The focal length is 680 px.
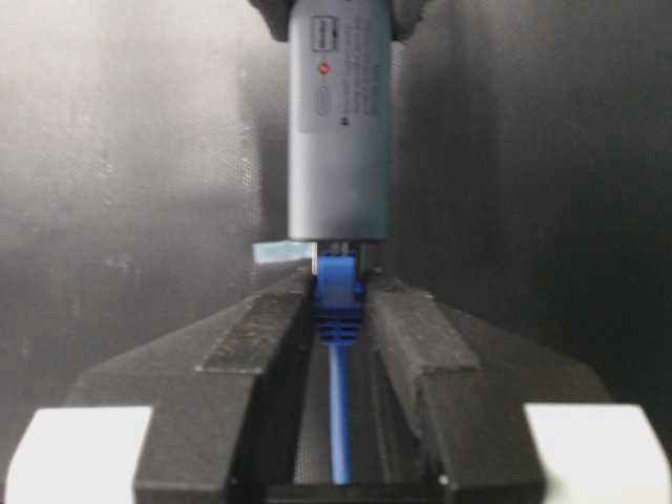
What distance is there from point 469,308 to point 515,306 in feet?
0.04

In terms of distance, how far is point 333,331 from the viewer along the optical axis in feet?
0.51

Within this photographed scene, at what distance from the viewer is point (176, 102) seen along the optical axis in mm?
191

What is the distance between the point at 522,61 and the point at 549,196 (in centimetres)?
3.8

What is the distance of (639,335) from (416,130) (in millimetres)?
78

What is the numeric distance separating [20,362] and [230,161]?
0.08 m

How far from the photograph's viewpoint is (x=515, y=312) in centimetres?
17.6

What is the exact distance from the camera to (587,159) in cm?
18.0

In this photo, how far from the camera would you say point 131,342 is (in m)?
0.18

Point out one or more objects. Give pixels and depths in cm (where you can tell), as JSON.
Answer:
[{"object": "hub", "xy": [338, 117], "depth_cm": 14.9}, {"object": "LAN cable", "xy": [336, 411]}]

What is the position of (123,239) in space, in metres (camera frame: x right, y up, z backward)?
(-0.057, 0.006, -0.187)

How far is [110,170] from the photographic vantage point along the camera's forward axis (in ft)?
0.62

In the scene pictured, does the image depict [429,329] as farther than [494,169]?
No

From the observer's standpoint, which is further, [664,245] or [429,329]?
[664,245]

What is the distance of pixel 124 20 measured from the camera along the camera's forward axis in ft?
0.64

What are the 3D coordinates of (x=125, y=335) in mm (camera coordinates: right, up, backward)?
(-55, -20, -183)

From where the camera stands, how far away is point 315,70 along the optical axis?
14.8 cm
